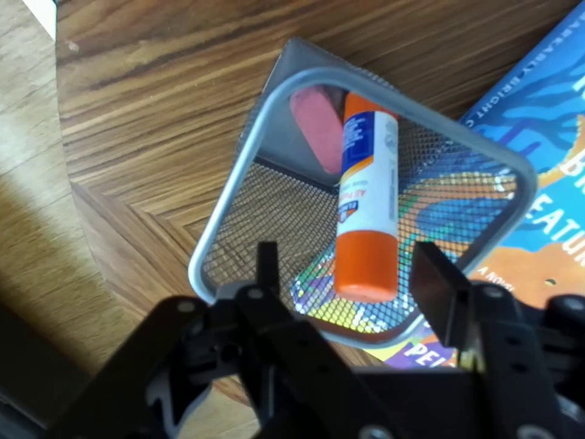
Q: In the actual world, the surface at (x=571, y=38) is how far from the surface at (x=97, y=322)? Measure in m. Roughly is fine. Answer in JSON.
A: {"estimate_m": 1.63}
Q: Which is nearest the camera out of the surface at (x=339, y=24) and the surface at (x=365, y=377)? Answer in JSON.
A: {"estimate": "surface at (x=365, y=377)"}
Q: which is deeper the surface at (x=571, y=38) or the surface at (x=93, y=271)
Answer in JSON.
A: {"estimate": "surface at (x=93, y=271)"}
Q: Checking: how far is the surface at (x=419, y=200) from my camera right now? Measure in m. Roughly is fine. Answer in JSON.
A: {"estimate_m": 0.25}
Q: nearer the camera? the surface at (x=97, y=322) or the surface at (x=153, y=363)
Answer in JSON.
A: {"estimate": "surface at (x=153, y=363)"}
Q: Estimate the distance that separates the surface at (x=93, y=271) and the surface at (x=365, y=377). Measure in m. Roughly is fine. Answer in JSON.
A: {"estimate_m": 1.51}
